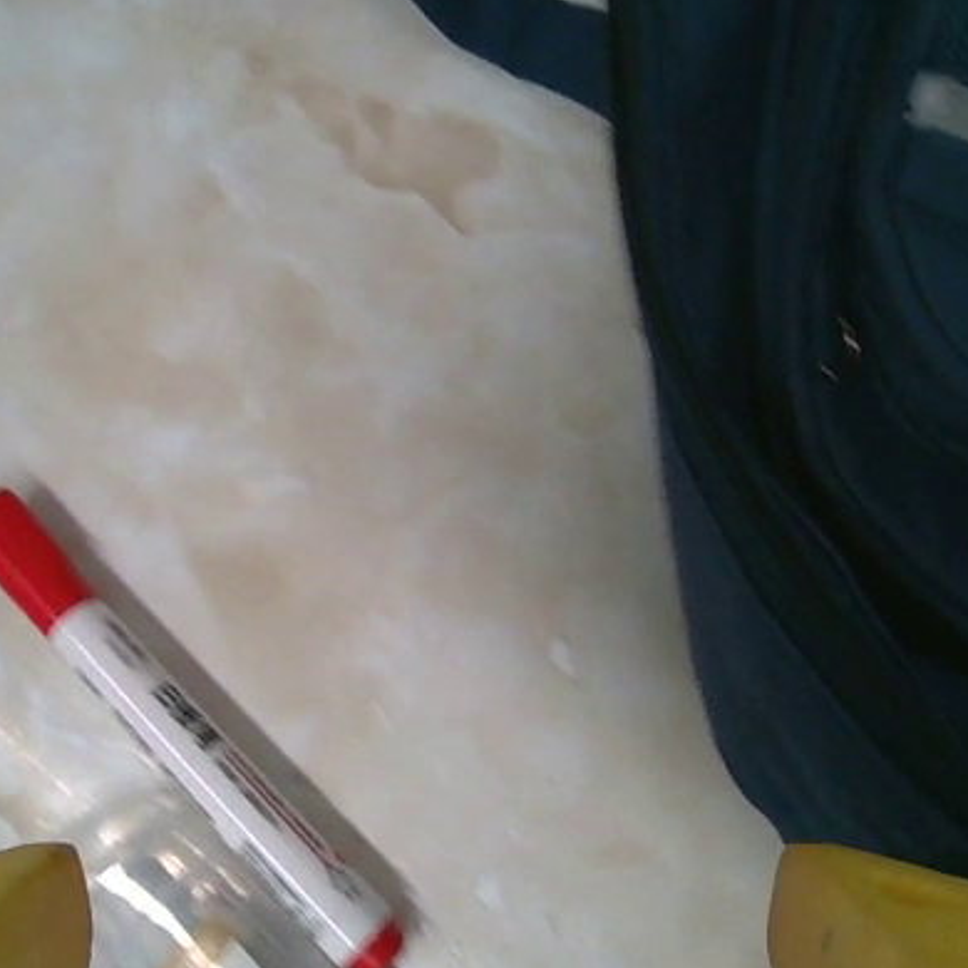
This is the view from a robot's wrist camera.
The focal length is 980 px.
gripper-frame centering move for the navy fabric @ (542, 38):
3 cm to the right, then 8 cm up
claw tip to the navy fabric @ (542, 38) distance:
22 cm
